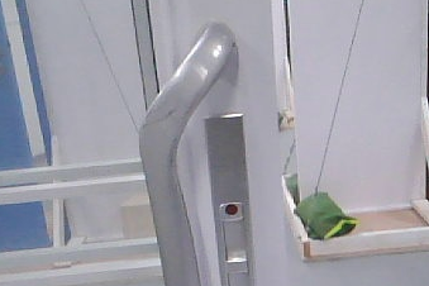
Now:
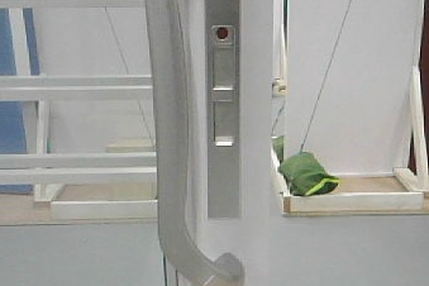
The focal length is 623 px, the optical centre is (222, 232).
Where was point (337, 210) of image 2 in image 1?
[357, 251]
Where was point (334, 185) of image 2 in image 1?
[353, 226]
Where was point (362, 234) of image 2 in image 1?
[386, 275]
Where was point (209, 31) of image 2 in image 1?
[217, 208]
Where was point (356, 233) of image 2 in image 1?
[379, 274]
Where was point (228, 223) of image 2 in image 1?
out of view
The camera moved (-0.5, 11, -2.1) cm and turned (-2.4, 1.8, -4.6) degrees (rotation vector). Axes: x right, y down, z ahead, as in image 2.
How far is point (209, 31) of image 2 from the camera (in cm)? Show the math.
Match in image 1: (217, 208)
Lens distortion: small
With the camera's turn undone = (217, 208) rotated by (2.4, -1.8, 4.6) degrees = (200, 181)
Disparity in y = 181 - 31 = 150 px
Pixels from centre = 181 - 232 = -51 px
Depth = (focal length * move down - pixels from centre * move ahead) / disparity = (623 * 11 - (-51) * (-2.1)) / 150 = (6853 - 107.1) / 150 = 6745.9 / 150 = 45.0 cm
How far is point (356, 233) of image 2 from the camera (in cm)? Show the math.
Match in image 1: (379, 274)
Lens distortion: small
With the camera's turn undone = (379, 274) rotated by (2.4, -1.8, 4.6) degrees = (355, 259)
Disparity in y = 259 - 233 = 26 px
Pixels from centre = 259 - 232 = 27 px
Depth = (focal length * move down - pixels from centre * move ahead) / disparity = (623 * 11 - 27 * (-2.1)) / 26 = (6853 - (-56.7)) / 26 = 6909.7 / 26 = 265.8 cm
